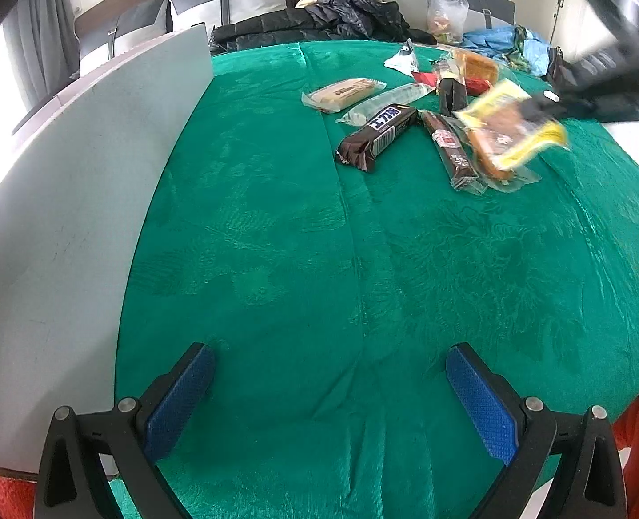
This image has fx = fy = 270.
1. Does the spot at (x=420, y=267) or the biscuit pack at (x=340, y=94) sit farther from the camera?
biscuit pack at (x=340, y=94)
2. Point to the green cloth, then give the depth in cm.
(x=306, y=245), 14.6cm
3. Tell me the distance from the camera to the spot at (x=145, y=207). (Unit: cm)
16.8
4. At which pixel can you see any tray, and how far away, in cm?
Tray not found.
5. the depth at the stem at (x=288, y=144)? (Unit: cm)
Not in this picture.
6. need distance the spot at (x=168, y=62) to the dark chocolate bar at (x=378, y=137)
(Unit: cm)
22.0
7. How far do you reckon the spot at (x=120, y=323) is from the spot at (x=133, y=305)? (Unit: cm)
1.4
